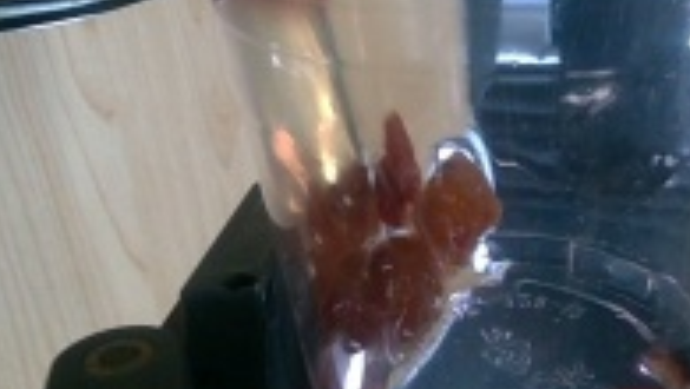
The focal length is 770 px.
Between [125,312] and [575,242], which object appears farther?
[125,312]

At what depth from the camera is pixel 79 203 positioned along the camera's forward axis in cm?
28.2

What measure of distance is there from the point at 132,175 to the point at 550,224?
257 millimetres

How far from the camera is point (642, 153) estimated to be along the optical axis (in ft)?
0.204

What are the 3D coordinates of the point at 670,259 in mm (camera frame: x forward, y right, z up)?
(67, 29, -6)

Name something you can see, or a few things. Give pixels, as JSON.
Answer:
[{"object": "cup", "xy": [575, 118]}]

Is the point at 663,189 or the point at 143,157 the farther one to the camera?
the point at 143,157

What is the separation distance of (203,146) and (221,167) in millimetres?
16

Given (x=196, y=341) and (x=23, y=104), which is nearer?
(x=196, y=341)

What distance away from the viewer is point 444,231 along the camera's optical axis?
6.8 centimetres

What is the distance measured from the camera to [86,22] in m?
0.274

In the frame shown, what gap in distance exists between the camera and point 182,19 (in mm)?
317

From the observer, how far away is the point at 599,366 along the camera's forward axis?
70 millimetres

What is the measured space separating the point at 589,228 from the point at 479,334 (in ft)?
0.047

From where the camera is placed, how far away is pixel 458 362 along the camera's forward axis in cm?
7.2

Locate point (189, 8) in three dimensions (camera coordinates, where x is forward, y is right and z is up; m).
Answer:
(0.319, -0.062, 0.075)

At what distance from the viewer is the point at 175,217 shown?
330 mm
